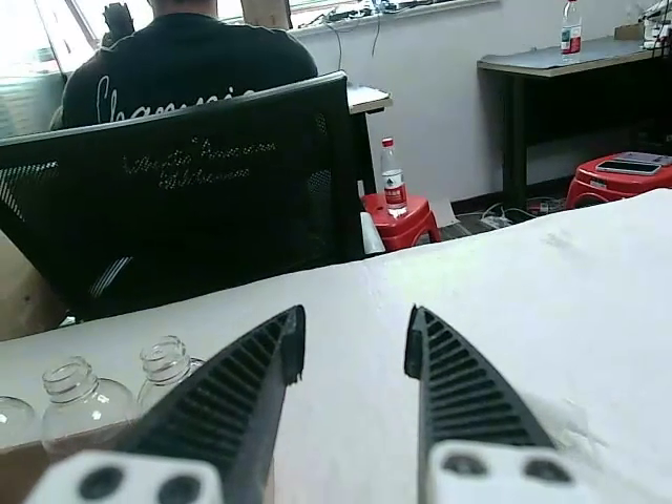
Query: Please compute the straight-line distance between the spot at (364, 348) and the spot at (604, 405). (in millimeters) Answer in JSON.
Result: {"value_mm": 175}
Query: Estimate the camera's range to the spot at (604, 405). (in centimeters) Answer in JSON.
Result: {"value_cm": 30.3}
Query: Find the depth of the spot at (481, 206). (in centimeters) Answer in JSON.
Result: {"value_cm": 223.9}
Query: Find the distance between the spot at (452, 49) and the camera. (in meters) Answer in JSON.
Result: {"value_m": 1.957}
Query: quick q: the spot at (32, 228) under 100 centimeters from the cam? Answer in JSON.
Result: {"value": true}
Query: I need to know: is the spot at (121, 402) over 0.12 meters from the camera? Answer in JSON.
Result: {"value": true}
